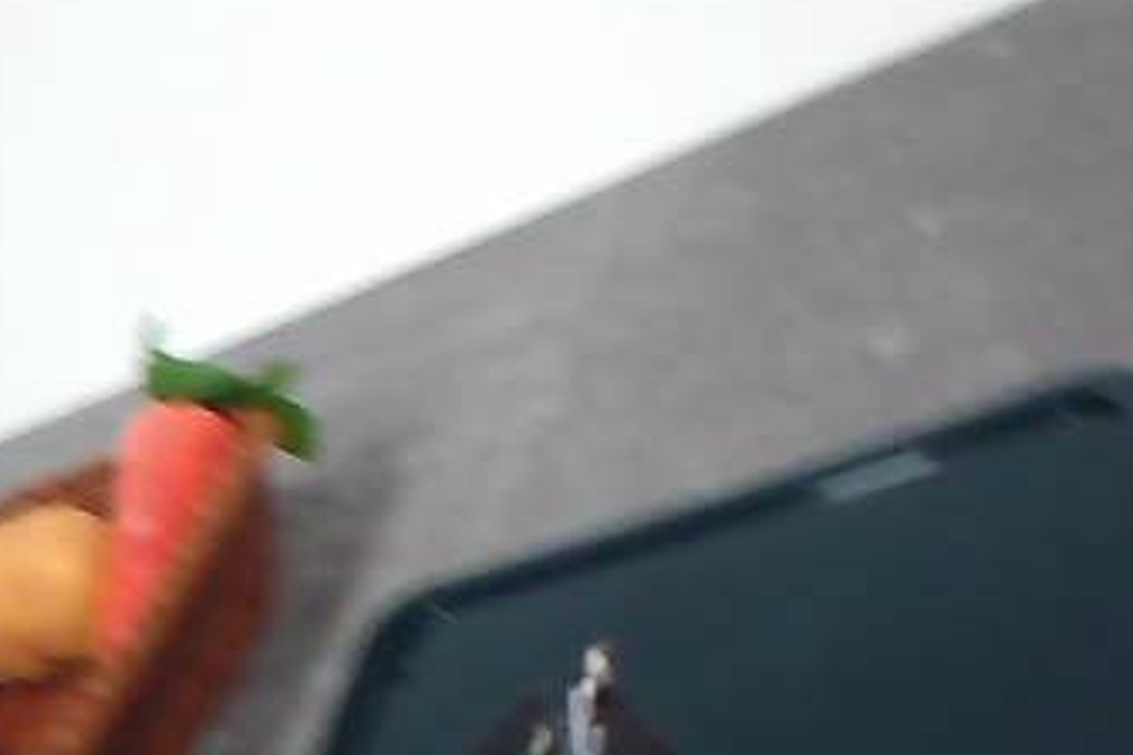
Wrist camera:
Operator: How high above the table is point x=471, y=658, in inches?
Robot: 0.0 in
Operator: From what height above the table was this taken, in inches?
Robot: 9.9 in
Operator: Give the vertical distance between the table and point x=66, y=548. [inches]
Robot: 2.4 in
